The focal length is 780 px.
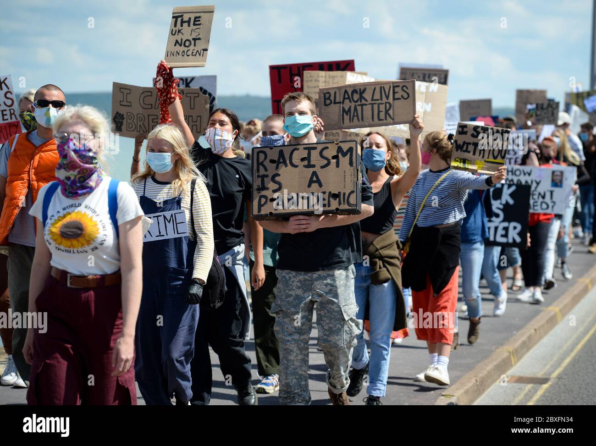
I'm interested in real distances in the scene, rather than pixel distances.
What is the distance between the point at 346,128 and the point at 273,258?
1480mm

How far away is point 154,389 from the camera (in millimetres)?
4836

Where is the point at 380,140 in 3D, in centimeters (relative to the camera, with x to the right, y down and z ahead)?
(64, -64, 605)

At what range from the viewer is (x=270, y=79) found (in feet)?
26.8

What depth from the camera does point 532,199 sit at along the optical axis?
10938 mm

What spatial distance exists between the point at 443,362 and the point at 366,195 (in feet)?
7.28

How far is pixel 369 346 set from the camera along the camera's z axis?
8.45 m

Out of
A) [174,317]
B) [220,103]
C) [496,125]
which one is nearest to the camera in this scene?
[174,317]

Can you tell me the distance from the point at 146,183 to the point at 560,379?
465cm

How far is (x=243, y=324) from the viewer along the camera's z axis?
5.54 metres

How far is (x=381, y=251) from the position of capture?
5.92m

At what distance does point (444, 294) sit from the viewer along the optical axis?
6.86 metres

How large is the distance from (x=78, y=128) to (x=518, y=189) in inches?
292

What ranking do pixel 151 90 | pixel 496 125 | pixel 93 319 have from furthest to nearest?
pixel 496 125 > pixel 151 90 > pixel 93 319

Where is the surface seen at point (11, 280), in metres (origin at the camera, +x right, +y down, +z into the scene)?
(-2.11, 0.42, 5.72)

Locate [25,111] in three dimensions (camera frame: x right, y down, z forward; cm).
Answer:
(-226, -93, 647)

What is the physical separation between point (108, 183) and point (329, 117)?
9.11 feet

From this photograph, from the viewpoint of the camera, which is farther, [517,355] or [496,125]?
[496,125]

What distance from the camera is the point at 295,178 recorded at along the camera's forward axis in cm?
492

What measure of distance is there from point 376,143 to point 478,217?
264 cm

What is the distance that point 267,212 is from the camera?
493cm

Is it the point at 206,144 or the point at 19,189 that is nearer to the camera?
the point at 19,189

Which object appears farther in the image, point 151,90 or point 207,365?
point 151,90
